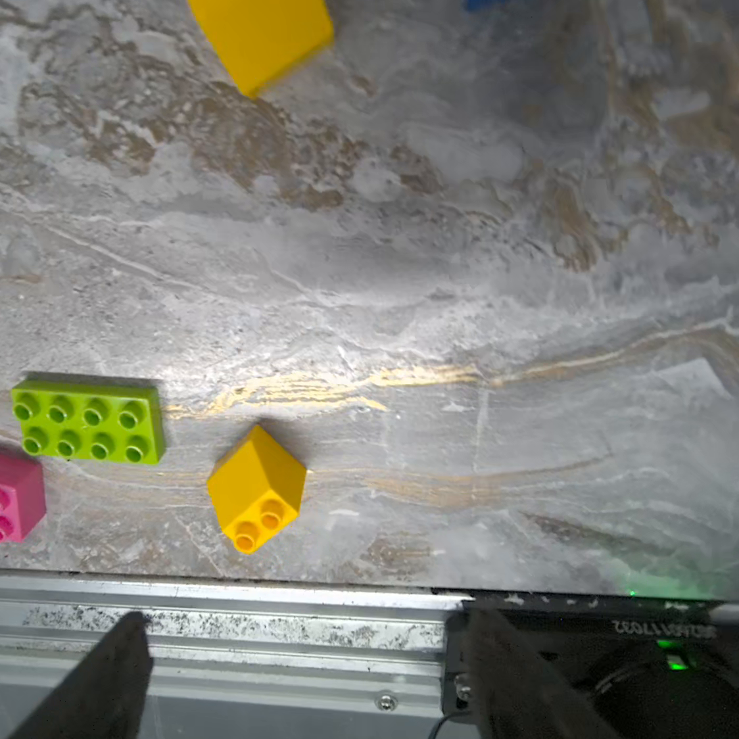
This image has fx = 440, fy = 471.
- Tool tip moves 0.04 m along its heading. Still short of the yellow brick at pixel 256,483 afterwards? Return a boolean.
- true
- I need to line up with the yellow brick at pixel 256,483. How far sideways? Tell me briefly.
- 0.025 m left, approximately.
